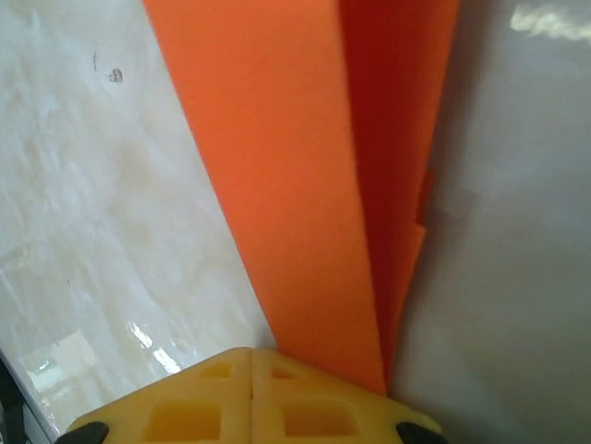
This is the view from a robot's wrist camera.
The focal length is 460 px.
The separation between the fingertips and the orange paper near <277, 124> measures 0.05 meters.
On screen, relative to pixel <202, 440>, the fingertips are higher.
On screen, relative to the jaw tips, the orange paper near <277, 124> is higher.
